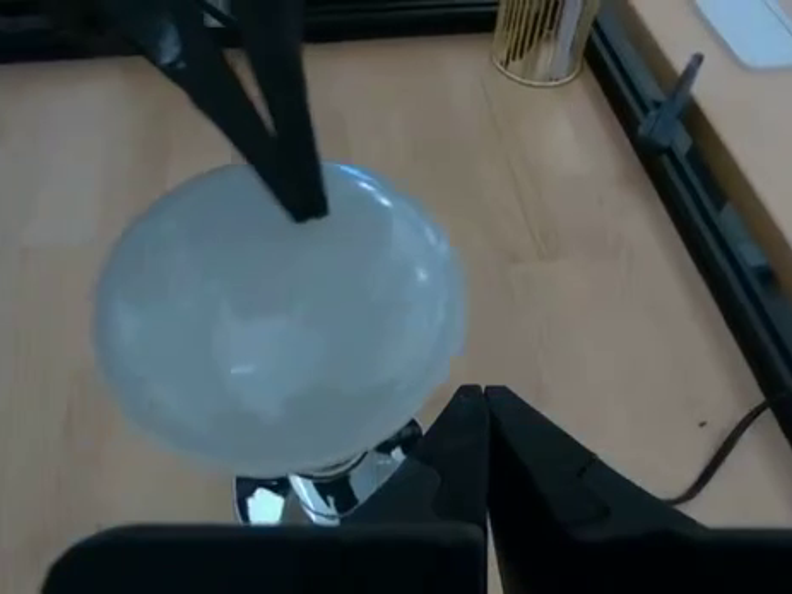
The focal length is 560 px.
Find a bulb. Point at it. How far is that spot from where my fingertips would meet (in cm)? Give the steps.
Where the fingertips would meet: at (483, 407), depth ~ 10.9 cm
Bulb: at (279, 326), depth ~ 12.2 cm
Forward = object depth - fingertip depth = 12.2 - 10.9 = 1.3 cm
Right of the fingertips ~ -4.3 cm
Down from the fingertips ~ -1.5 cm
Straight-line distance = sqrt(forward**2 + right**2 + down**2) = sqrt(1.3**2 + (-4.3)**2 + (-1.5)**2) = 4.7 cm
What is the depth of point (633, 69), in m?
0.453
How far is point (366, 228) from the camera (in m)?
0.131
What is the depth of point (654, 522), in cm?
5.7
